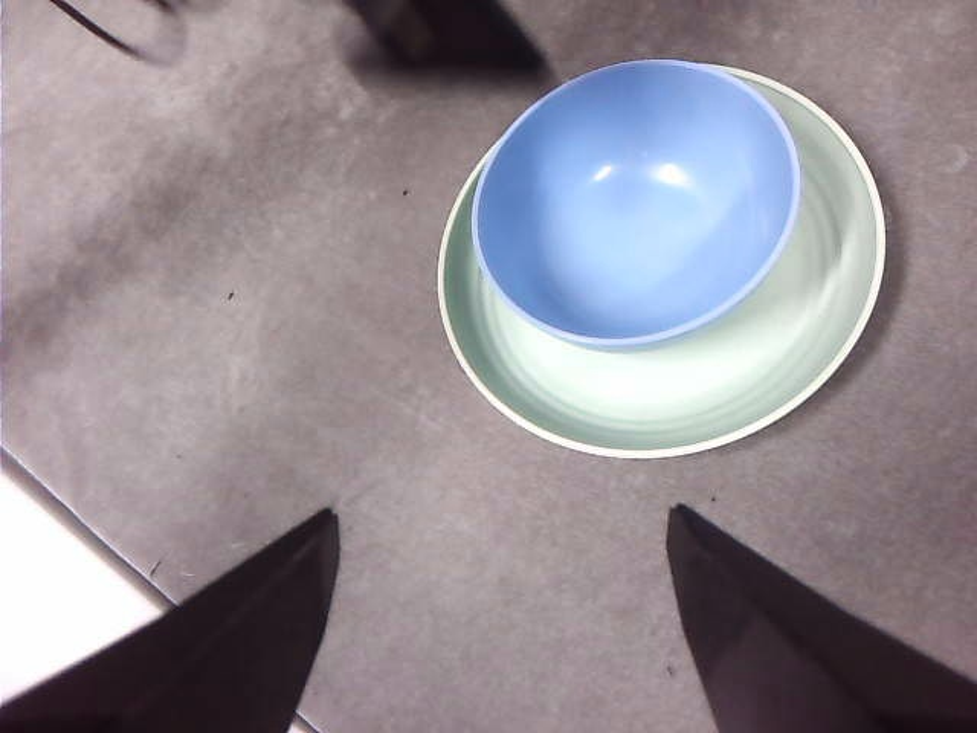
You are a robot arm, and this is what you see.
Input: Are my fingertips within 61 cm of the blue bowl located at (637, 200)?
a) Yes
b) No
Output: a)
